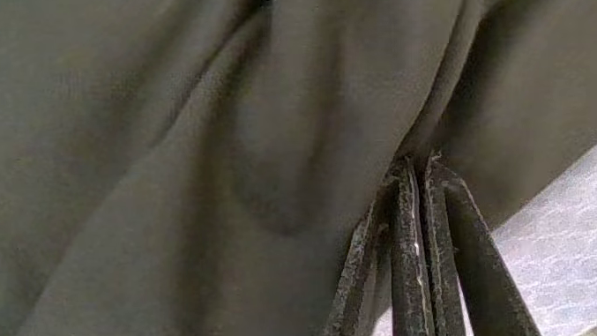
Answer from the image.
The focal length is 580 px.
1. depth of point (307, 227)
132 millimetres or so.
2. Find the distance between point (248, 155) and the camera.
Roughly 128 millimetres.
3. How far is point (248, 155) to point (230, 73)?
Just about 18 millimetres.
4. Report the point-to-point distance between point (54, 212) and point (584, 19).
Approximately 123 millimetres.
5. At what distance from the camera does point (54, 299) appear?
Close to 139 millimetres.
